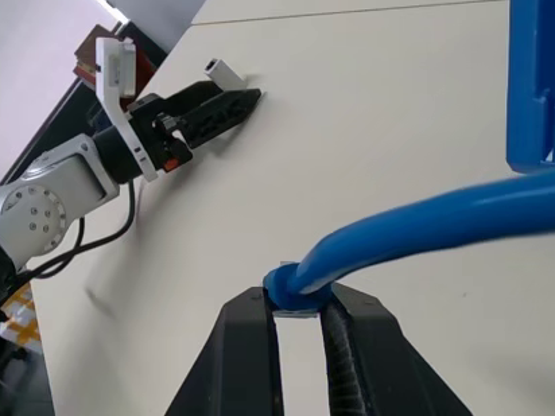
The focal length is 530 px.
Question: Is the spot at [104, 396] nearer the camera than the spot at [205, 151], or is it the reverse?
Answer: spot at [104, 396]

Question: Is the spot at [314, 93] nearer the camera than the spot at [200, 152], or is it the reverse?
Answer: spot at [314, 93]

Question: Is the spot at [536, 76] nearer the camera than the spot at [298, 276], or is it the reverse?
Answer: spot at [298, 276]

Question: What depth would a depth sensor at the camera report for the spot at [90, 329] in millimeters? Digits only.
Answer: 449

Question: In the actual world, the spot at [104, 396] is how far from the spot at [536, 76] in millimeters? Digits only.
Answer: 339

